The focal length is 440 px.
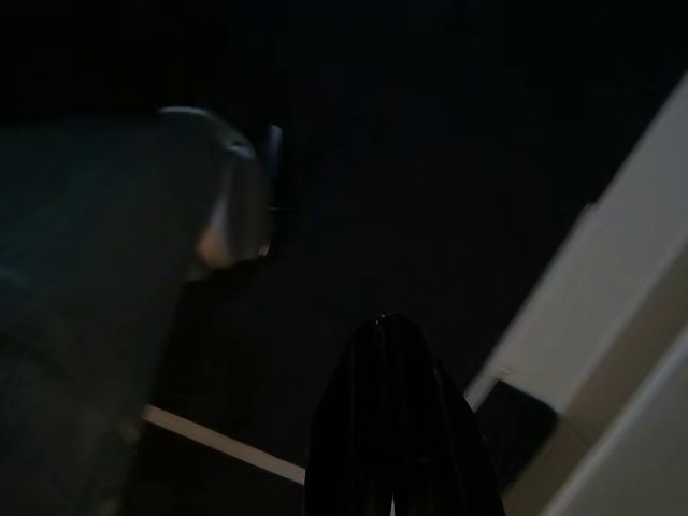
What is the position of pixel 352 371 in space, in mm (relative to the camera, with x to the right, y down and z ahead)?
(2, 24, 86)

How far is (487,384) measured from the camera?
687 millimetres

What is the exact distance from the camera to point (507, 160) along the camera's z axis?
613 millimetres

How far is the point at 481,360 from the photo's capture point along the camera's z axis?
67.7 centimetres

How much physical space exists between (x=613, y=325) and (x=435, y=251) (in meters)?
0.309

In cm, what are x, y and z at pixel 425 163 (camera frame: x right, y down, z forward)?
(11.6, -12.3, 62.2)

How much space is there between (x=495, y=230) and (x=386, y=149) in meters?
0.198

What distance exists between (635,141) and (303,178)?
18.95 inches

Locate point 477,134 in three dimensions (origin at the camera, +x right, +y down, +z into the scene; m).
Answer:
(0.191, -0.164, 0.617)

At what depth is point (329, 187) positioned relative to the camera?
622mm

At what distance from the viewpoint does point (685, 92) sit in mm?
604

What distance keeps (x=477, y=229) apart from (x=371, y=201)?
16.1 centimetres

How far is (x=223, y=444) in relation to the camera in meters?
0.697

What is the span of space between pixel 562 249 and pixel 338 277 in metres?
0.343

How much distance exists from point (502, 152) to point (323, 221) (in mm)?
275

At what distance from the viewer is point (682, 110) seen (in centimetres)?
60.8

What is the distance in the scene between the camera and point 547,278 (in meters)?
0.658

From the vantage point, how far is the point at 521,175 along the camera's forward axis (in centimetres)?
61.7
